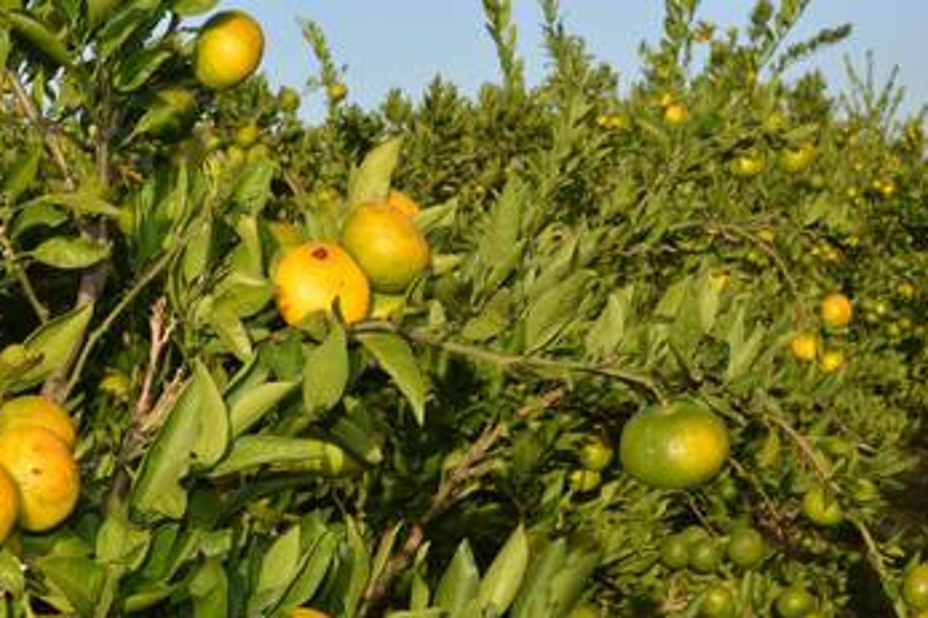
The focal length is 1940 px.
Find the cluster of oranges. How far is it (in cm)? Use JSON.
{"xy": [354, 266], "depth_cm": 133.8}
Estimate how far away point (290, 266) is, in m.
1.315
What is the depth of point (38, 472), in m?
1.159
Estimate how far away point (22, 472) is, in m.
1.158
